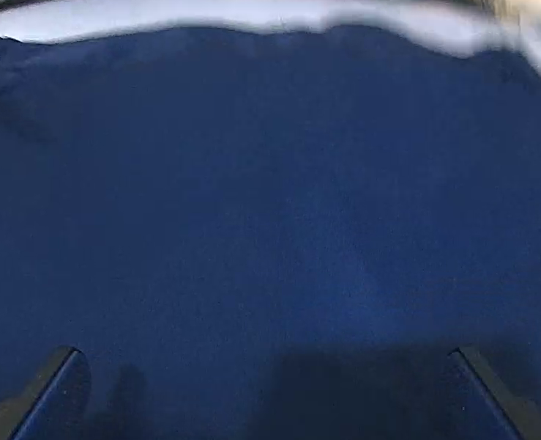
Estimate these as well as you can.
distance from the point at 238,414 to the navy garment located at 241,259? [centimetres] Estimated: 6.2 cm.
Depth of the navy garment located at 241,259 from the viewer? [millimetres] Somewhere near 176 mm.
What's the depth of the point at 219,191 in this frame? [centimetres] 20.1 cm, roughly.
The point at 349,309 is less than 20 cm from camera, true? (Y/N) Y
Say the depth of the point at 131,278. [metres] 0.169 m, roughly.
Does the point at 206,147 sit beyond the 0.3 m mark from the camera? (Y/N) N
